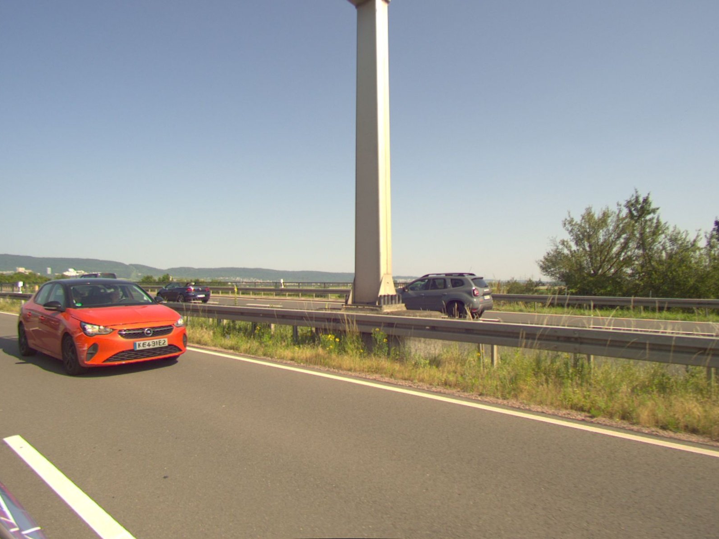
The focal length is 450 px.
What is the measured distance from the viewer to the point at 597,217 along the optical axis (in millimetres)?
24330

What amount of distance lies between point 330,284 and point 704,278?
1923 cm

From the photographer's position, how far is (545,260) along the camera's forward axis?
25.3 m

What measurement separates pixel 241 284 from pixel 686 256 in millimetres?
28227

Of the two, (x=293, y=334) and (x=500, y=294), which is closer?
(x=293, y=334)

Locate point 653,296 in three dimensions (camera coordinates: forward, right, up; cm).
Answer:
(2070, 1338, -120)

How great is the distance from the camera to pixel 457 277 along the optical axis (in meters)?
15.6

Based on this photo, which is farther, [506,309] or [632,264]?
[632,264]

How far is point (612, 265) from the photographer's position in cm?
2425

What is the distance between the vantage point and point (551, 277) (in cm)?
2493

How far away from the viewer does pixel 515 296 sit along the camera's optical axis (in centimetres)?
1418

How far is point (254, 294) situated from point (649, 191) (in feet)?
84.6

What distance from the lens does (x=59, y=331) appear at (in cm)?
770

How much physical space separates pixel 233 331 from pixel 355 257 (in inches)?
143

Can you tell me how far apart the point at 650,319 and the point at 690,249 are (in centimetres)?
525

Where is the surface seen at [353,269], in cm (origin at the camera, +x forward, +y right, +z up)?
(825, -11, 0)

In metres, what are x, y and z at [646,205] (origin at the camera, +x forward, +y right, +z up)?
(20.09, 12.68, 2.76)

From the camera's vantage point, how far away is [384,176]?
8114 mm

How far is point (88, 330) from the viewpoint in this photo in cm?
792

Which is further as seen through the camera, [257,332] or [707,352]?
[257,332]

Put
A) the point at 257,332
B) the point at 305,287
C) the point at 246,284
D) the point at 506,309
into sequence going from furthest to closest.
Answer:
the point at 246,284 > the point at 305,287 > the point at 506,309 > the point at 257,332

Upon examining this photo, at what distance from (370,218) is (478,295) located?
8103mm

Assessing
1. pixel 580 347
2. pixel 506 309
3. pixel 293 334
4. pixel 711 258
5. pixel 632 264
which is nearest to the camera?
pixel 580 347
